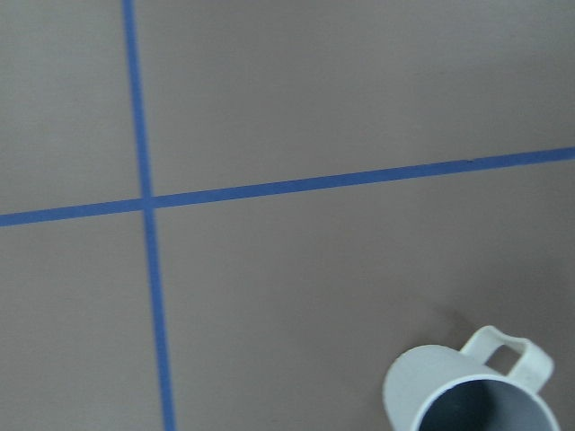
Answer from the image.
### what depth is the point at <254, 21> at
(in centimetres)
35.5

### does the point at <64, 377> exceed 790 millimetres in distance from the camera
no

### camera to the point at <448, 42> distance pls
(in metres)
0.346

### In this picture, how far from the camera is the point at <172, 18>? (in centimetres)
35.8

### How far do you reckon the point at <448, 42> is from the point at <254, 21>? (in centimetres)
16.3

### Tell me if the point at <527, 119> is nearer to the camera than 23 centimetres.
no

